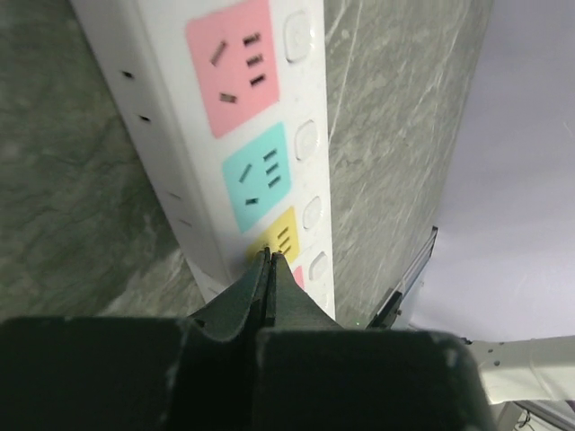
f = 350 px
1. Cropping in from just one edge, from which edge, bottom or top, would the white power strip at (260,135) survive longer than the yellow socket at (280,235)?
bottom
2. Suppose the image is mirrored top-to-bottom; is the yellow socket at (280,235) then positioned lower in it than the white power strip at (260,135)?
no
